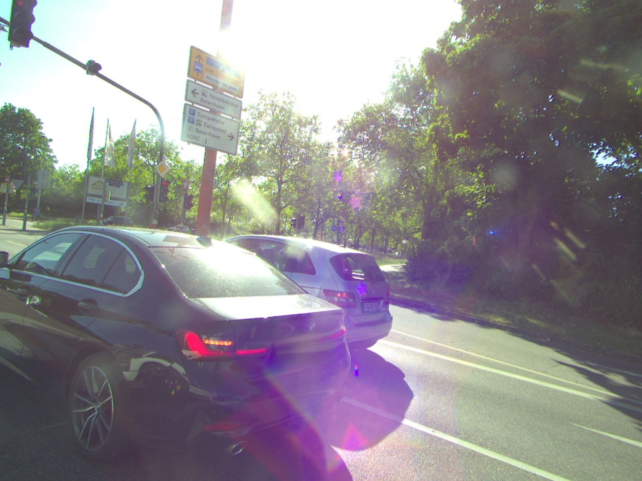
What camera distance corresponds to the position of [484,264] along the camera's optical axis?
1524 centimetres

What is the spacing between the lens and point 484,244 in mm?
15563

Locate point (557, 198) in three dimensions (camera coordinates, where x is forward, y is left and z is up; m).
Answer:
(10.75, -6.62, 1.13)

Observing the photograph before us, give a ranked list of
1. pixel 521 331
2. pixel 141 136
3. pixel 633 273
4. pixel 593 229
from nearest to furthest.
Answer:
pixel 521 331, pixel 633 273, pixel 593 229, pixel 141 136

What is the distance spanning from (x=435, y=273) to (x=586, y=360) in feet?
28.5

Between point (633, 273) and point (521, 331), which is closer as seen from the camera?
point (521, 331)

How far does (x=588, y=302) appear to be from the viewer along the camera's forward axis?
37.5ft

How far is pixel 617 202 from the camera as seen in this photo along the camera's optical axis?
45.6 feet

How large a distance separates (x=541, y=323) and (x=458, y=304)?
2737 mm

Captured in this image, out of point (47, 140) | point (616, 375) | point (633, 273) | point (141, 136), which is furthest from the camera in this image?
point (47, 140)

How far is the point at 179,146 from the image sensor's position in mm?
41552

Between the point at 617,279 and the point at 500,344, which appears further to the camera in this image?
the point at 617,279

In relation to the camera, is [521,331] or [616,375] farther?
[521,331]

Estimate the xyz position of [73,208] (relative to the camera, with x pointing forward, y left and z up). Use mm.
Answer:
(63611, 38120, 4725)

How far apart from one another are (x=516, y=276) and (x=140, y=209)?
251ft

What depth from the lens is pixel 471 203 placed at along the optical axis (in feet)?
44.8

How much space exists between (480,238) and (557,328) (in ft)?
25.6

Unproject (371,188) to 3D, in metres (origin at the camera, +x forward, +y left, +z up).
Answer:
(31.97, -4.16, 4.07)

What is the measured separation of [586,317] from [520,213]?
3.56m

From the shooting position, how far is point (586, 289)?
1152cm

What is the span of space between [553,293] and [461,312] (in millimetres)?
3350

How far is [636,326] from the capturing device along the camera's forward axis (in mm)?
10338

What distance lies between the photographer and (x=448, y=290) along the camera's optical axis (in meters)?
15.2
